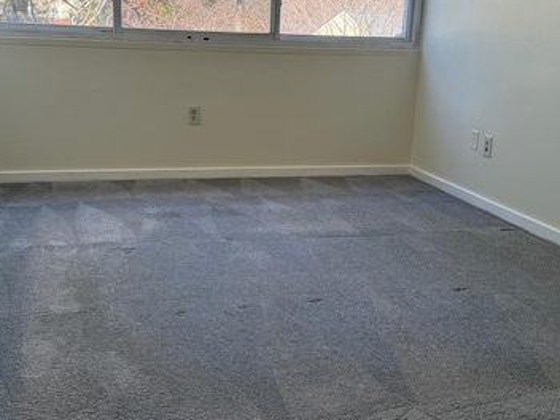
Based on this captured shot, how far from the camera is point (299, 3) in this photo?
13.2 ft

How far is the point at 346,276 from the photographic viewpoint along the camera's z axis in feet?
8.46

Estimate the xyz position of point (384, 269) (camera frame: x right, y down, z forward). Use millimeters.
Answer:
(434, 246, 2662)

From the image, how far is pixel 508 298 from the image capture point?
2.43m

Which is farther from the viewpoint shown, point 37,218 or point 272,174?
point 272,174

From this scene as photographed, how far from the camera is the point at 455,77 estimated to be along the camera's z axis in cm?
388

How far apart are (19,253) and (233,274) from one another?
917 millimetres

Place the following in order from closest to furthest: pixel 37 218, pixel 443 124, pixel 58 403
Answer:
pixel 58 403 → pixel 37 218 → pixel 443 124

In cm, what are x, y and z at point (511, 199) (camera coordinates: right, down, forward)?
(125, -6, 343)

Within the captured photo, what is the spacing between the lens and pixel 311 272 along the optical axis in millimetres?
2600

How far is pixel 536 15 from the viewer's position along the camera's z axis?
3138 mm

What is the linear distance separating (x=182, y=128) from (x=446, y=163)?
66.7 inches

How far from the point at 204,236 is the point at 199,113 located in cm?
125

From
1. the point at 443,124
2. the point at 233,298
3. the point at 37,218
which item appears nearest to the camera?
the point at 233,298

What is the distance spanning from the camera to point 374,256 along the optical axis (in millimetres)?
2804

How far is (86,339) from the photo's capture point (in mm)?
2003

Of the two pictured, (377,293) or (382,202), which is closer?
(377,293)

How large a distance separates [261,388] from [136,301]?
27.7 inches

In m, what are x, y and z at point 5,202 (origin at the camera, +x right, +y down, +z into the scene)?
(-1.47, -0.04, 3.40)

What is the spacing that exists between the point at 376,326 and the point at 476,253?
3.14 feet

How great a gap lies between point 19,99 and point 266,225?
171cm

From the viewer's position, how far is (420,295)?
243cm

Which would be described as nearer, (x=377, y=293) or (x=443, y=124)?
(x=377, y=293)
